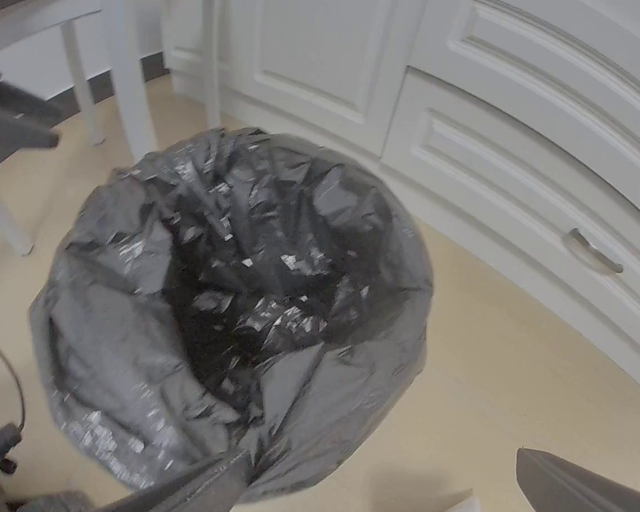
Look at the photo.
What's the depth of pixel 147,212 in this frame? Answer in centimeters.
I'd say 18.4 centimeters.
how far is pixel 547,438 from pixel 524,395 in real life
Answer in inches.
That's roughly 3.1 inches.
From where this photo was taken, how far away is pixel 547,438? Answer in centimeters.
28.9 centimeters, roughly.
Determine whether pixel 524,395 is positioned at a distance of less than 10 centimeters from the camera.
nope
